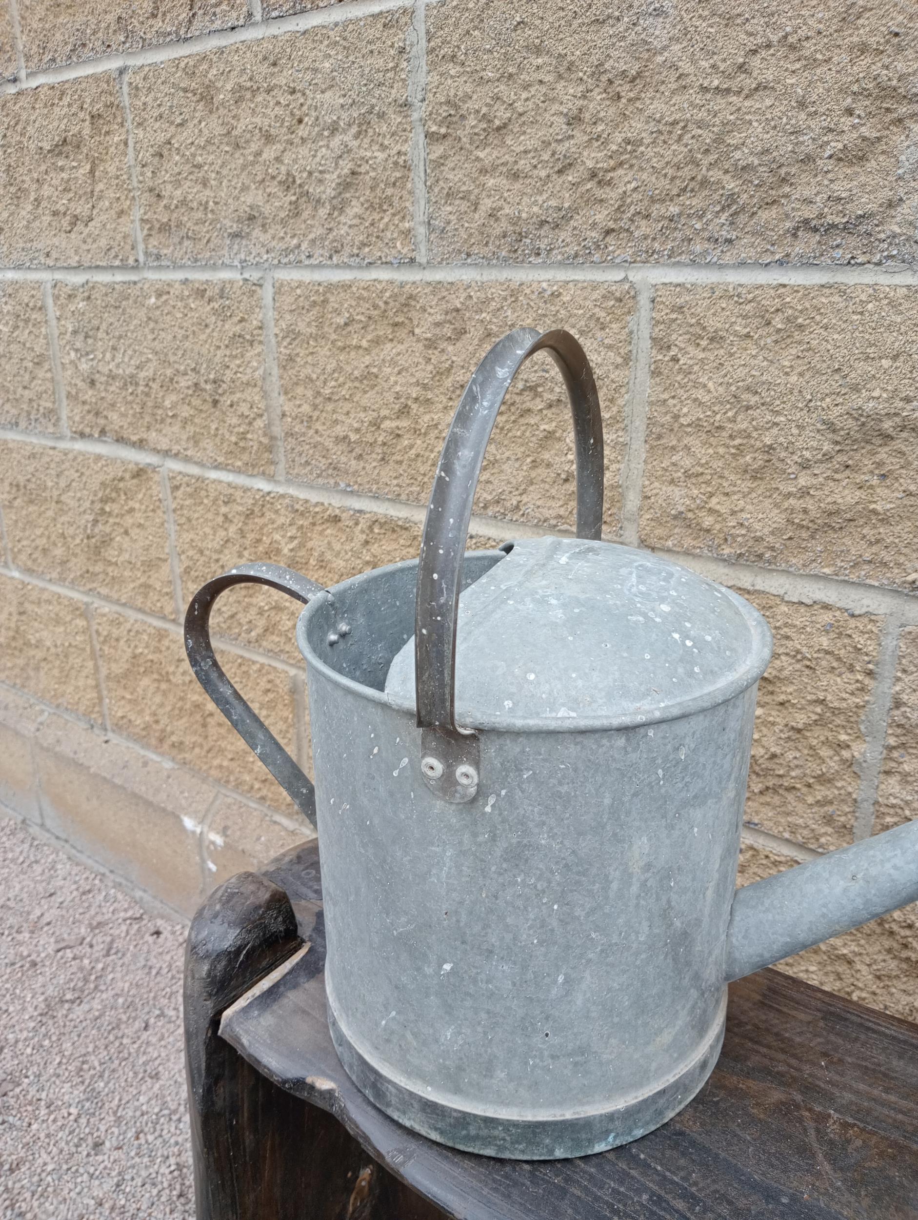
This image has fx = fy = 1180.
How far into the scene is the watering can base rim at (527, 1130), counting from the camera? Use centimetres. 61.6
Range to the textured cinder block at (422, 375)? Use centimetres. 100.3
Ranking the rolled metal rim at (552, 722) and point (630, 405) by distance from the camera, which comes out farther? point (630, 405)
